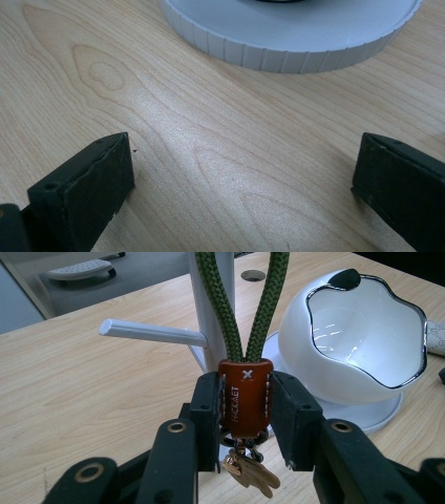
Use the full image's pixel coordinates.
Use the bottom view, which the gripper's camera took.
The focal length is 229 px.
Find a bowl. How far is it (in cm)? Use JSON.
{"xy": [362, 331], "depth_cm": 26.2}
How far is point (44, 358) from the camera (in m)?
0.313
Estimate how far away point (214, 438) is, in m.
0.075
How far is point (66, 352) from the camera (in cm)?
32.0
